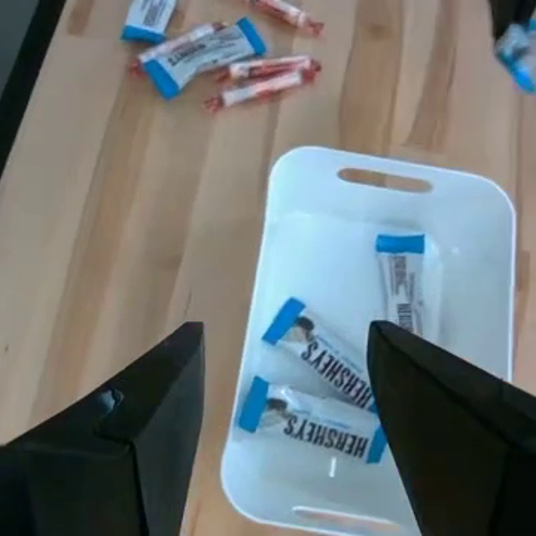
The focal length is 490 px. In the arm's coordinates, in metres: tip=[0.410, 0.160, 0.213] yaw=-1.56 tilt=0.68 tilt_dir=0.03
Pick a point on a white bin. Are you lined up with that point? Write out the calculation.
White bin: at (465, 283)
Spot straight below the gripper: (275, 394)
Error right in the image ≈ 0.122 m
Error up in the image ≈ 0.069 m
Image right, in the arm's axes = (cos(yaw), sin(yaw)) = (cos(-1.56), sin(-1.56)) = (0.011, -1.000)
Image up, in the arm's axes = (-sin(yaw), cos(yaw)) = (1.000, 0.011)
Move = error right × image right + error up × image up = 0.122 × (0.011, -1.000) + 0.069 × (1.000, 0.011) = (0.070, -0.121) m
Target = tip + move = (0.410, 0.160) + (0.070, -0.121) = (0.480, 0.039) m
Distance to move = √(0.070² + (-0.121)²) = 0.140 m
Lined up (within 0.02 m)? 0.140 ≥ 0.02, so no
